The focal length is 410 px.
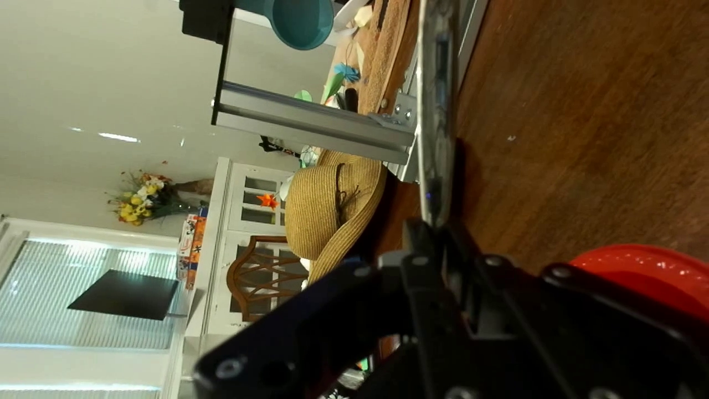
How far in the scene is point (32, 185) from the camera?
2249 millimetres

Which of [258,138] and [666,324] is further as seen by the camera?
[258,138]

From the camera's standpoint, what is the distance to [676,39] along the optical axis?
247mm

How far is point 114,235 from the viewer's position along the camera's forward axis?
2176mm

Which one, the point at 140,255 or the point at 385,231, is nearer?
the point at 385,231

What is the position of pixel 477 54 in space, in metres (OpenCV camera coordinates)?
(0.134, -0.164, 0.456)

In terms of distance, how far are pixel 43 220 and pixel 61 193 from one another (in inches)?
7.80

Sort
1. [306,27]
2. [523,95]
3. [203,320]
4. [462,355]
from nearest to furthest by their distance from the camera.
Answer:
[462,355], [523,95], [306,27], [203,320]

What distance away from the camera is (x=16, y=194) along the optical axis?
2191 mm

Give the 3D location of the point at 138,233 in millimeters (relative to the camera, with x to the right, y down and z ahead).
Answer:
(-1217, 178, 2263)

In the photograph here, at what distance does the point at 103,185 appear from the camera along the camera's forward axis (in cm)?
238.0

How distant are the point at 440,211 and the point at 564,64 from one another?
250mm

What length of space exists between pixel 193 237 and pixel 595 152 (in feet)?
6.662

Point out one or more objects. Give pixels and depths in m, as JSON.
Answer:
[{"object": "spoon", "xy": [437, 122], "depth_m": 0.134}]

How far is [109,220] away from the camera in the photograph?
227.0 cm

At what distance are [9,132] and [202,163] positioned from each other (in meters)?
0.909

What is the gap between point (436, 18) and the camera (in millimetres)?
124

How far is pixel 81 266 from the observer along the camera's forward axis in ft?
6.805
